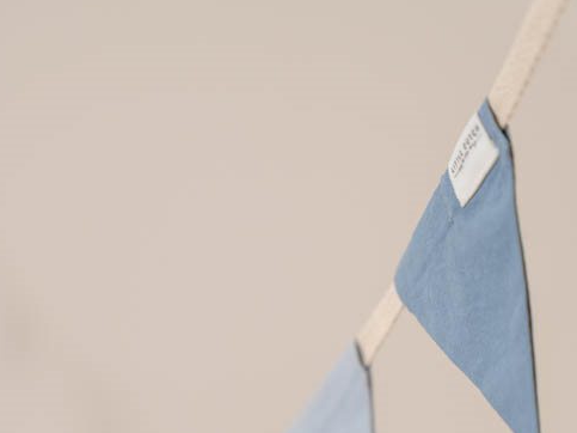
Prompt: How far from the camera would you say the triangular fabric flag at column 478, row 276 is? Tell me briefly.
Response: That's 86.0 centimetres.

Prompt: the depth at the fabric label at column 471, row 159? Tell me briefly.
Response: The camera is 85.0 centimetres from the fabric label at column 471, row 159.

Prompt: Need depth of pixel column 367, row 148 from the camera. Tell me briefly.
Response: About 123.3 centimetres.

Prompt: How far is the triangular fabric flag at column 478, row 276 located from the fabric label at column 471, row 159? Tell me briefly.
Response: Somewhere around 6.1 centimetres.

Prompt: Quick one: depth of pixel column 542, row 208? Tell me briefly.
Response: 112.7 centimetres.

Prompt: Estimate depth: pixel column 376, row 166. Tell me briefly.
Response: Looks like 122.8 centimetres.

